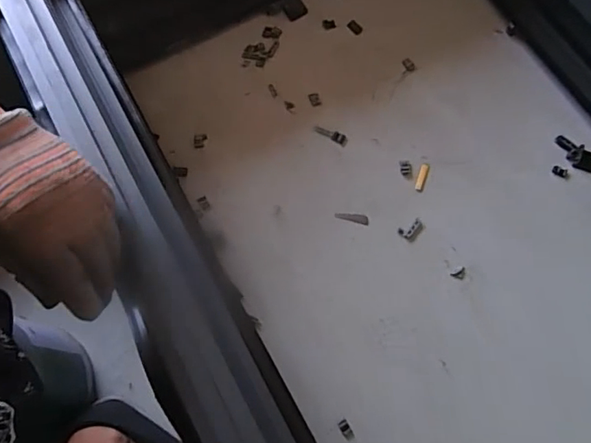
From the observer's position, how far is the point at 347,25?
69.9 cm

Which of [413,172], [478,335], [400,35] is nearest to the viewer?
[478,335]

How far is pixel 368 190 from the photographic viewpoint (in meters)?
0.624

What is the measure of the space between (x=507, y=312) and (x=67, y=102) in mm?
500

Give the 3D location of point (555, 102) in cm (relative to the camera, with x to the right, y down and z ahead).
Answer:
(34.5, -15.8, 66.2)

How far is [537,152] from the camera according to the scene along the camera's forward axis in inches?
25.13

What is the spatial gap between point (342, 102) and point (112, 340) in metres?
0.403

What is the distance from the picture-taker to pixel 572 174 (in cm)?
62.5

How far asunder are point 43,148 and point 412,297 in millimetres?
419

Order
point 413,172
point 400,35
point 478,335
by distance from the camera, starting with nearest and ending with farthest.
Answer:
point 478,335 → point 413,172 → point 400,35

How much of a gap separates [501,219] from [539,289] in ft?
0.300

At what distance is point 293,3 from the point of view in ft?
2.318

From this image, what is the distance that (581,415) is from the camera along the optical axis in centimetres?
53.7

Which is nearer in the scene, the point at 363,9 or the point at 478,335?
the point at 478,335

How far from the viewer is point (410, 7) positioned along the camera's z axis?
703 millimetres

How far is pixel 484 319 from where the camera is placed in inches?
22.63

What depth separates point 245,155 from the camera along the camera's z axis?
64.7 cm

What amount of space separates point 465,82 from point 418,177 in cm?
15.7

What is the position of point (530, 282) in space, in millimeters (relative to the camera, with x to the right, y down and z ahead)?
(274, 71, 582)

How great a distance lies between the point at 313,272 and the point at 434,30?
1.243 feet

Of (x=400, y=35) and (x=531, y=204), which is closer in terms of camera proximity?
(x=531, y=204)

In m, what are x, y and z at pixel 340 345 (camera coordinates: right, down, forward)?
(0.051, 0.141, 0.568)
